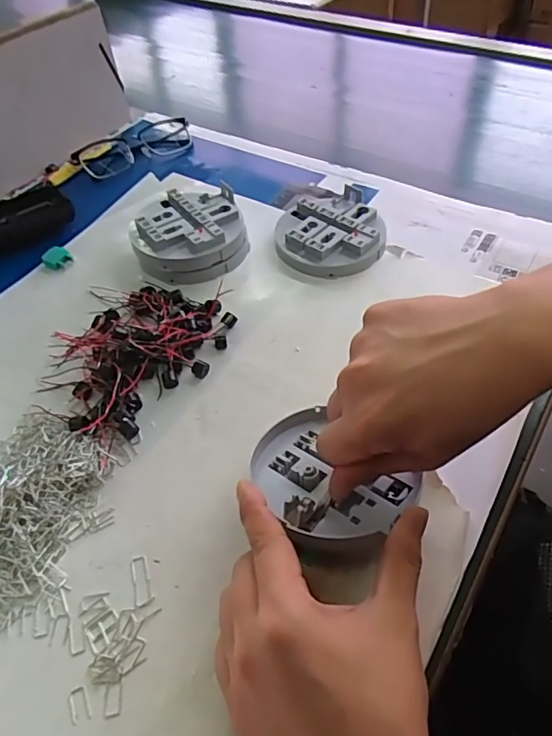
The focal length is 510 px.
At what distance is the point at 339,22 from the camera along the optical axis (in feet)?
2.88

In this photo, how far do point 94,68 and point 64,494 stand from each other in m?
0.51

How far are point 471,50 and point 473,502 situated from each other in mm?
767

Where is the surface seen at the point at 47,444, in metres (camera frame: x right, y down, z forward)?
(-0.158, 0.053, 0.364)

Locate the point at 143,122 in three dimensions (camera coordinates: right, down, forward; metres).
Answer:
(-0.170, -0.316, 0.676)

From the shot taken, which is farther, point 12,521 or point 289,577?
point 12,521

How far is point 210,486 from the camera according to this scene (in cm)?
34.0

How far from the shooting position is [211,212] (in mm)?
477

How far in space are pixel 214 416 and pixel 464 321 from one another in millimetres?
197

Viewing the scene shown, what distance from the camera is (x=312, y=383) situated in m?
0.39

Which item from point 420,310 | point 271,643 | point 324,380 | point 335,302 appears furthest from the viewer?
point 335,302

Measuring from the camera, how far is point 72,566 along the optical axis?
0.31 m

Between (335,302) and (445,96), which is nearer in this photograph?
(335,302)

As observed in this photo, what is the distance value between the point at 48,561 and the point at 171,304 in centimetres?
21.3

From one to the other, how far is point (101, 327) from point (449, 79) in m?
0.62

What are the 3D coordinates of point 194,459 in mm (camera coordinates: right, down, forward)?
(-56, 64, 356)

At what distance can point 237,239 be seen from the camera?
1.525ft

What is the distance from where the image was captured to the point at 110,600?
299 mm

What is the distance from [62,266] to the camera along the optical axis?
1.617 ft

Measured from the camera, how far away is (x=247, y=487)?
0.29 m

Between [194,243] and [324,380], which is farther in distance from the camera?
[194,243]

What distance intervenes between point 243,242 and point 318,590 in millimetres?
306

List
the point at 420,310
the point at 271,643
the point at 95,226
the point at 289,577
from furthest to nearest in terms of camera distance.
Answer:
the point at 95,226, the point at 420,310, the point at 289,577, the point at 271,643
